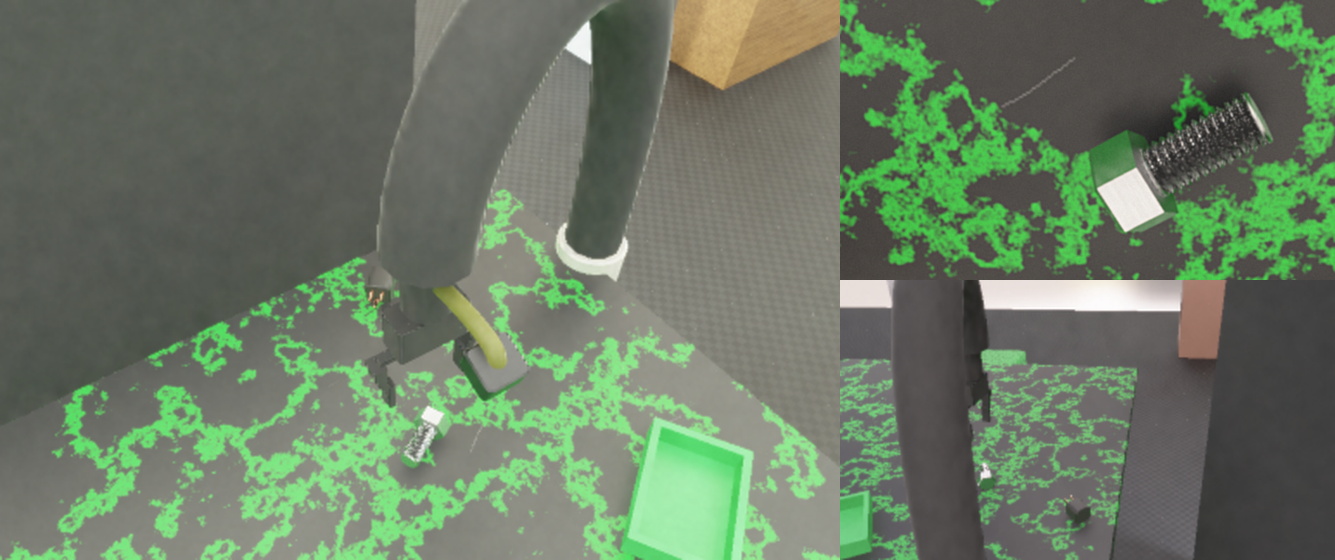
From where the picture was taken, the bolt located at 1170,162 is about 0.223 meters away.
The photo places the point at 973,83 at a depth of 0.251 meters.
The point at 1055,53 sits 0.242 meters from the camera.
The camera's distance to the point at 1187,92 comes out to 0.239 meters.
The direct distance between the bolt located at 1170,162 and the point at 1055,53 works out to 0.058 meters.
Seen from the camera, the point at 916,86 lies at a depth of 0.255 meters.
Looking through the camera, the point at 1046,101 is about 0.249 meters away.
